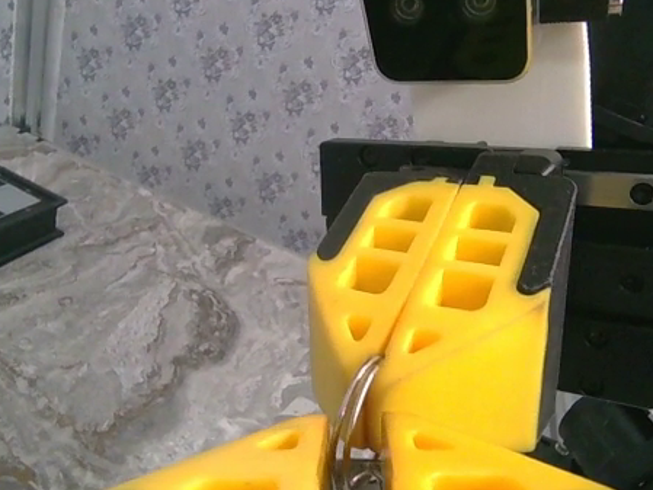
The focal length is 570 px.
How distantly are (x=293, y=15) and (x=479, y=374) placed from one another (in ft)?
2.145

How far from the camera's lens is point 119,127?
0.809 metres

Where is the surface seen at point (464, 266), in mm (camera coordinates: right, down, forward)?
(28, 4, 114)

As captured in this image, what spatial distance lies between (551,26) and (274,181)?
2.130ft

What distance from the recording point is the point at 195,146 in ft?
2.587

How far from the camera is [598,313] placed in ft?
0.505

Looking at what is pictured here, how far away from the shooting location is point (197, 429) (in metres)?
0.455

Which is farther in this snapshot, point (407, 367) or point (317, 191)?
point (317, 191)

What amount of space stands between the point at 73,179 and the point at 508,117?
0.652 meters

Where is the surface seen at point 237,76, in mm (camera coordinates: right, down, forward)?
(-113, -216, 730)

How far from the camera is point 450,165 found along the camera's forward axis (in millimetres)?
157

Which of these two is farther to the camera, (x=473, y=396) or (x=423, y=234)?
(x=423, y=234)

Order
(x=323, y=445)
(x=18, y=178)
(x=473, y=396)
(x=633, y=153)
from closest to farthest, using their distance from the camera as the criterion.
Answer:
(x=323, y=445), (x=473, y=396), (x=633, y=153), (x=18, y=178)

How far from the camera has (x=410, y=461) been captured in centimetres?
7.3

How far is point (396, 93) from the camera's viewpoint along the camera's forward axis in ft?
2.237

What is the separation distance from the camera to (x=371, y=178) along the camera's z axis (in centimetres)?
14.8

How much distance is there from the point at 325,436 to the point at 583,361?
10.4 cm
